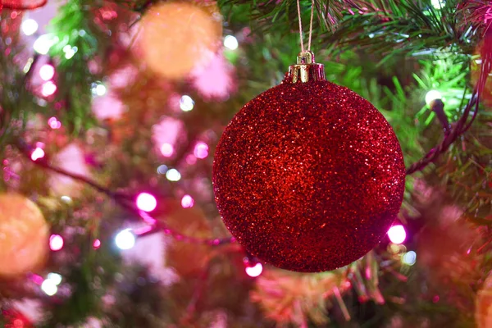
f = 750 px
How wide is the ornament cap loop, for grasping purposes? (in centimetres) About 1.4 cm across.
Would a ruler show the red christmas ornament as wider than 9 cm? No
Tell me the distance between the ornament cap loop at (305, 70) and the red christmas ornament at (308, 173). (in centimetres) ~4.3 cm
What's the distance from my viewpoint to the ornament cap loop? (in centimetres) It's 28.0 cm away.
